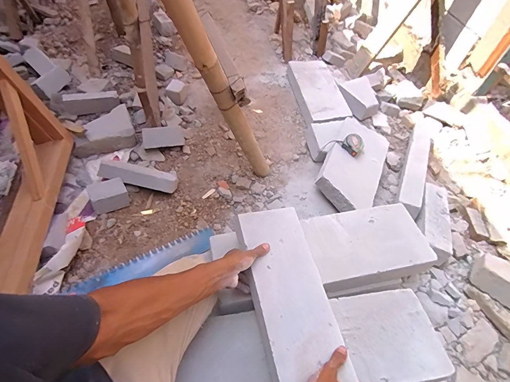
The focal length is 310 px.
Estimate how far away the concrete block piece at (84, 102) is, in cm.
127.2
